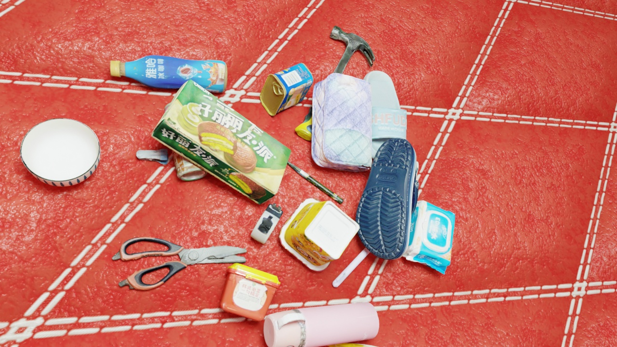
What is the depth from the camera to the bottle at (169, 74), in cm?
88.0
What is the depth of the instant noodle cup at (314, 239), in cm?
80.0
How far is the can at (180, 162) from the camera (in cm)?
83.6
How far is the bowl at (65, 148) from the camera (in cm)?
75.3
